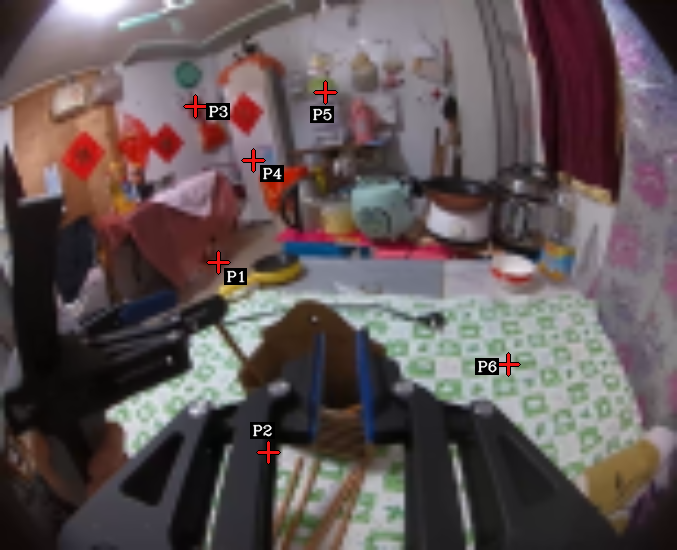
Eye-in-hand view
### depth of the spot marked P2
0.05 m

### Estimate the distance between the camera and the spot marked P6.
0.35 m

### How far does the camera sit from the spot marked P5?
1.72 m

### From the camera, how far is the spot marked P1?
2.04 m

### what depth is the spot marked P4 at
2.33 m

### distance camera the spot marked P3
2.16 m

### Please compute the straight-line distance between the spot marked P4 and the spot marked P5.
1.01 m

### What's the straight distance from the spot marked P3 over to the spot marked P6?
3.29 m

